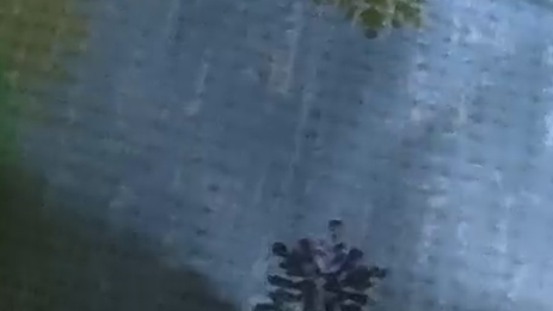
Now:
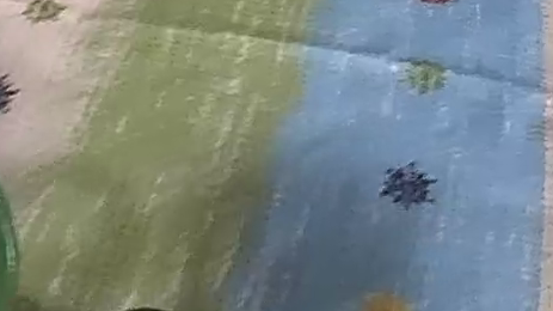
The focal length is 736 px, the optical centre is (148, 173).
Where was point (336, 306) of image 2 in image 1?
out of view
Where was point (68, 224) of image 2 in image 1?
out of view
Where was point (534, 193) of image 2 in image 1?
out of view
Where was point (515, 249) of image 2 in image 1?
out of view
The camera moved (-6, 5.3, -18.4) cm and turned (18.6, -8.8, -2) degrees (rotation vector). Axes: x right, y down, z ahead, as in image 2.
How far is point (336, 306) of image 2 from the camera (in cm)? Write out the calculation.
Match in image 1: out of view, so can't triangulate
Estimated depth ≈ 26.2 cm
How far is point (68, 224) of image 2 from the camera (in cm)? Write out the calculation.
Match in image 1: out of view, so can't triangulate
Estimated depth ≈ 29.8 cm
